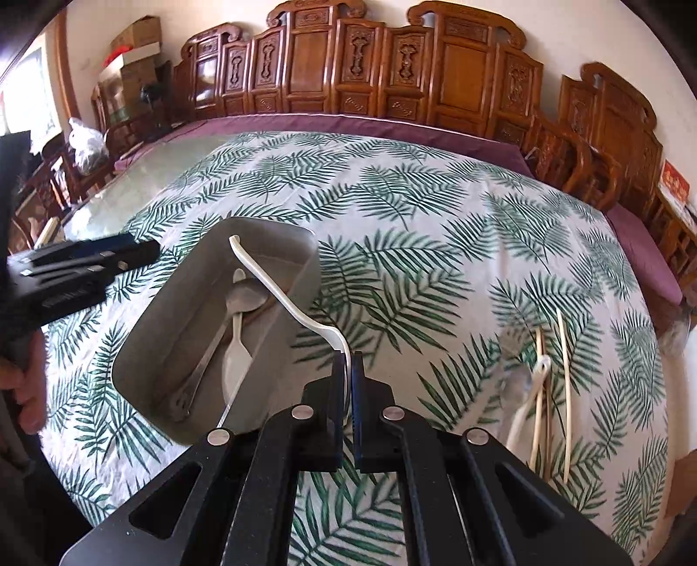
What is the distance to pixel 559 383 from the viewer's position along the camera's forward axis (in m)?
0.196

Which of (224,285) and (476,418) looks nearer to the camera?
(476,418)

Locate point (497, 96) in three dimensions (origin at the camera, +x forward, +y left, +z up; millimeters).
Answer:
(762, -631, 829)

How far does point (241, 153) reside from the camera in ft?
1.653

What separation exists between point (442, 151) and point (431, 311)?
0.422 meters

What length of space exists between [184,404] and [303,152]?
486 millimetres

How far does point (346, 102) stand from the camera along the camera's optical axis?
3.296 feet

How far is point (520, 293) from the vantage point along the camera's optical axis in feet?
0.868

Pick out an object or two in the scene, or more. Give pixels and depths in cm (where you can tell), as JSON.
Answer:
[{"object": "white spoon", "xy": [279, 296]}, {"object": "metal spoon", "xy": [217, 335], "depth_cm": 23.5}, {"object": "tray", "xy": [183, 278], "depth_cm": 22.5}]

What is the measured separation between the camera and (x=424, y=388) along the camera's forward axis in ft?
0.675

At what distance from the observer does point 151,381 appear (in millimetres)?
195

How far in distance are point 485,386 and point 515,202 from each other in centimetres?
35.2

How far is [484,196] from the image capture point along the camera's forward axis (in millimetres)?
388

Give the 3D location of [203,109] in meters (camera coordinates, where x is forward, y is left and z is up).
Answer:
(1.196, 0.891, 1.151)

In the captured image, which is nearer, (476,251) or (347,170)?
(476,251)

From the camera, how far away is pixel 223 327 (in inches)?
9.44

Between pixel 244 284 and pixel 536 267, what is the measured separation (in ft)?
1.186

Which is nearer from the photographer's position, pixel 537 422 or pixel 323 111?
pixel 537 422
